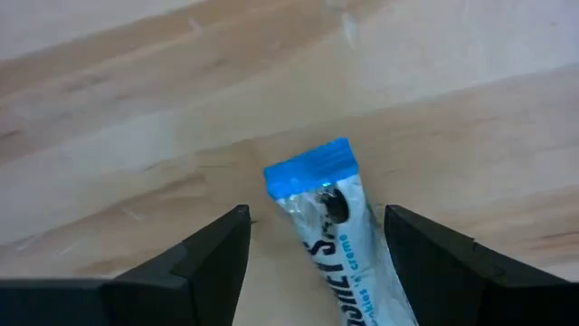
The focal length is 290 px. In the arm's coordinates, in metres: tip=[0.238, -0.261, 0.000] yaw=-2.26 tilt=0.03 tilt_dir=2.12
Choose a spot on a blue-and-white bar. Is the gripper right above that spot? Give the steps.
Blue-and-white bar: at (335, 236)
Spot straight below the gripper: (319, 216)
Error right in the image: about 0.005 m
Error up in the image: about 0.000 m
Image right, in the arm's axes = (cos(yaw), sin(yaw)) = (cos(-2.26), sin(-2.26)) = (-0.636, -0.772)
Image up, in the arm's axes = (-sin(yaw), cos(yaw)) = (0.772, -0.636)
Move = error right * image right + error up * image up = 0.005 * (-0.636, -0.772) + 0.000 * (0.772, -0.636) = (-0.003, -0.004) m
Goal = tip + move = (0.238, -0.261) + (-0.003, -0.004) = (0.235, -0.265) m
Distance to move = sqrt((-0.003)^2 + (-0.004)^2) = 0.005 m
Lined up (within 0.02 m)? 0.005 < 0.02, so yes
